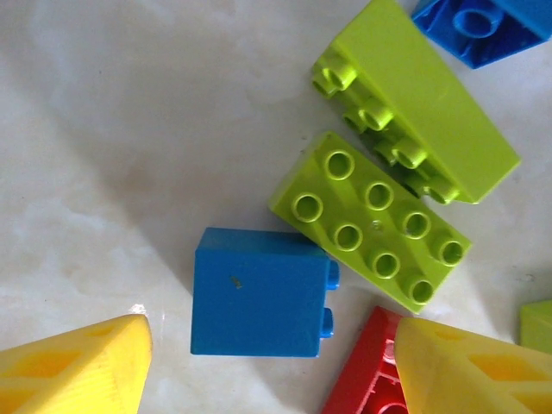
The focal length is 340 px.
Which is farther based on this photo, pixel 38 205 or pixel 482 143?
pixel 38 205

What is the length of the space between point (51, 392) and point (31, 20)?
0.376ft

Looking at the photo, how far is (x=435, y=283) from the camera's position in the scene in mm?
114

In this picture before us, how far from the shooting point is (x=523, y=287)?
140mm

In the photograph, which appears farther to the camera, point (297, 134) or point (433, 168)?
point (297, 134)

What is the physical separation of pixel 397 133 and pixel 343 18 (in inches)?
1.92

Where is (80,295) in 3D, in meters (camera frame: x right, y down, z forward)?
(-0.070, 0.032, 0.124)

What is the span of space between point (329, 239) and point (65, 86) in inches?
4.01

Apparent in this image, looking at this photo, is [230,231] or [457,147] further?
[230,231]

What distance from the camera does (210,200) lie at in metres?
0.124

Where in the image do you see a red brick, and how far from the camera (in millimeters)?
(366, 375), 118 millimeters

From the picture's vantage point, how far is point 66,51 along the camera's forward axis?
0.112m

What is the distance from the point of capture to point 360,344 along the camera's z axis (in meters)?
0.132

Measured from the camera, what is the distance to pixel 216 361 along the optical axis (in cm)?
13.3

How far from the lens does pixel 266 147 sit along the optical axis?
123mm

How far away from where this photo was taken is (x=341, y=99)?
11.8 centimetres

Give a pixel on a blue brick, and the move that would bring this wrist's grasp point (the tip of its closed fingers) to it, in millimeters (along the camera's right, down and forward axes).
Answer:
(259, 293), offset (-4, -10, 3)

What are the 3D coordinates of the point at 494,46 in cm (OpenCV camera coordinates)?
(7.5, -5.4, 11.2)

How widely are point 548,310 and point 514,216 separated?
0.039 meters
